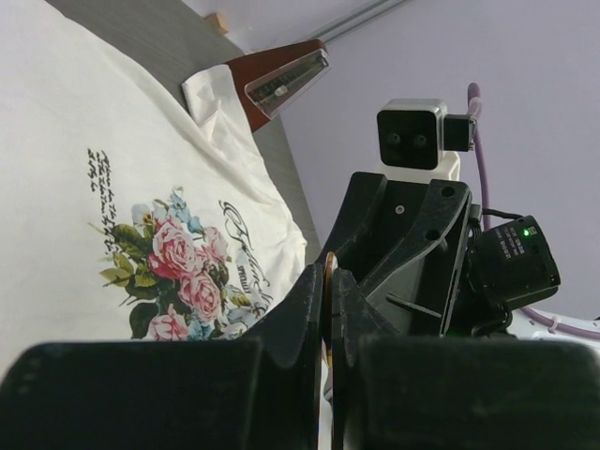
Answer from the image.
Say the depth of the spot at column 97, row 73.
Around 460 mm.
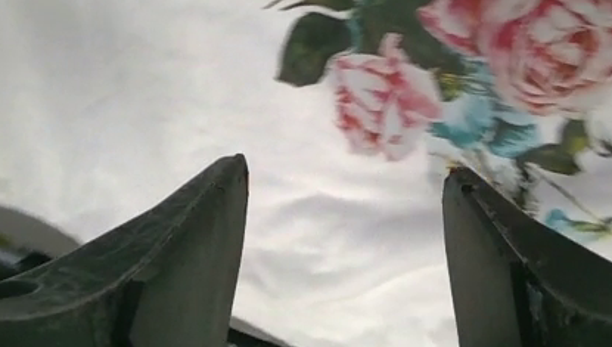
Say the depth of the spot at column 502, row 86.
Around 227 mm.
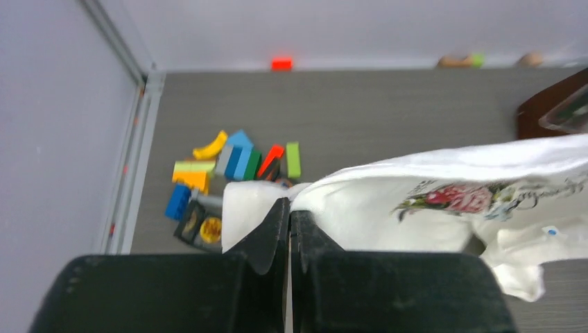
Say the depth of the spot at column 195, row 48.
Around 705 mm.
